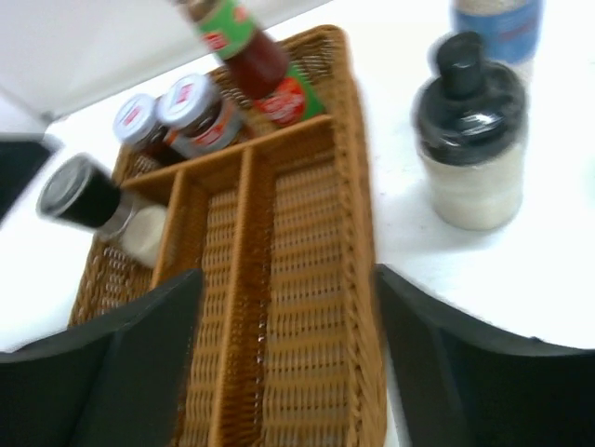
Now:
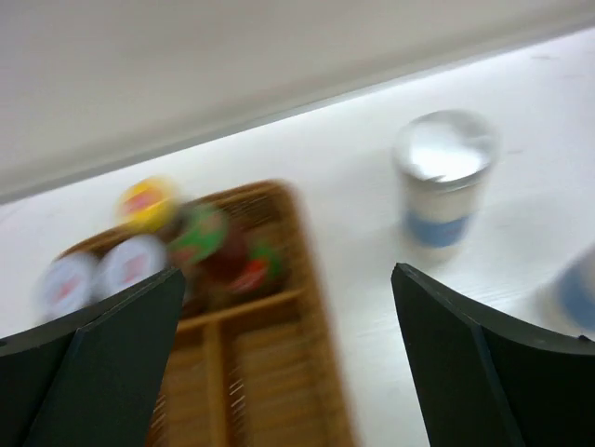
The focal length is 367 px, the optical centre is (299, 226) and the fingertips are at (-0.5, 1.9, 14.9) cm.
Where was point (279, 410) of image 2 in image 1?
[303, 242]
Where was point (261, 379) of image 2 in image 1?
[293, 216]
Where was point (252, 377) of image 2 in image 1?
[285, 214]
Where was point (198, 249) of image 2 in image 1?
[228, 38]
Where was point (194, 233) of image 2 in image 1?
[225, 12]
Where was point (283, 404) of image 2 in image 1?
[307, 237]
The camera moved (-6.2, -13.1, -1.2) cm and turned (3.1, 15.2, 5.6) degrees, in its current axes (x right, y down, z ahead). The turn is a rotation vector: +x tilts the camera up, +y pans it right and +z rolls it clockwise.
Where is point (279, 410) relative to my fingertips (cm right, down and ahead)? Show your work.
Match in image 1: (303, 242)
Lens distortion: small
With the camera's turn undone = (303, 242) rotated by (-3.1, -15.2, -5.6) degrees = (206, 267)
Parallax in y = 267 − 410 = -143 px
Pixels from centre = 267 − 226 = 41 px
Depth = (focal length × move down − pixels from centre × move ahead) / parallax = (367 × (-13.1) − 41 × (-1.2)) / (-143) = (-4807.7 − (-49.2)) / (-143) = -4758.5 / (-143) = 33.3 cm
Right of the camera = (x − centre x) × depth / focal length = (279 − 299) × 33.3 / 367 = -1.8 cm
Down from the camera = (y − centre y) × depth / focal length = (410 − 226) × 33.3 / 367 = 16.7 cm
Offset = (right, down, depth) − fingertips = (-1.8, 16.7, 33.3) − (-0.5, 1.9, 14.9) = (-1.3, 14.8, 18.4) cm
Between the fingers? no
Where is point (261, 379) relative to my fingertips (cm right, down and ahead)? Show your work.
Match in image 1: (293, 216)
Lens distortion: small
With the camera's turn undone = (293, 216) rotated by (-3.1, -15.2, -5.6) degrees = (193, 242)
Parallax in y = 242 − 379 = -137 px
Pixels from centre = 242 − 226 = 16 px
Depth = (focal length × move down − pixels from centre × move ahead) / parallax = (367 × (-13.1) − 16 × (-1.2)) / (-137) = (-4807.7 − (-19.2)) / (-137) = -4788.5 / (-137) = 35.0 cm
Right of the camera = (x − centre x) × depth / focal length = (261 − 299) × 35.0 / 367 = -3.6 cm
Down from the camera = (y − centre y) × depth / focal length = (379 − 226) × 35.0 / 367 = 14.6 cm
Offset = (right, down, depth) − fingertips = (-3.6, 14.6, 35.0) − (-0.5, 1.9, 14.9) = (-3.1, 12.7, 20.1) cm
Between the fingers? no
